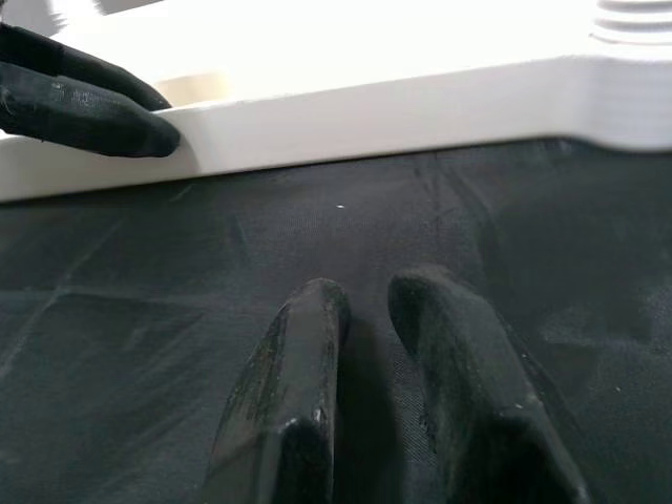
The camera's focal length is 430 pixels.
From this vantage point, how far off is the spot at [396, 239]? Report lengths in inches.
5 inches
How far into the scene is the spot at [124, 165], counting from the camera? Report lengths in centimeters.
18 centimeters
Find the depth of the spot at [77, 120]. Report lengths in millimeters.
146 millimeters
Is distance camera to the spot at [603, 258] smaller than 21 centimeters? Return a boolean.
True
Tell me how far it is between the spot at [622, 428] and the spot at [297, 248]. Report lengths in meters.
0.10 meters
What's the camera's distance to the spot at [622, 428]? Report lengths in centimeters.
8 centimeters
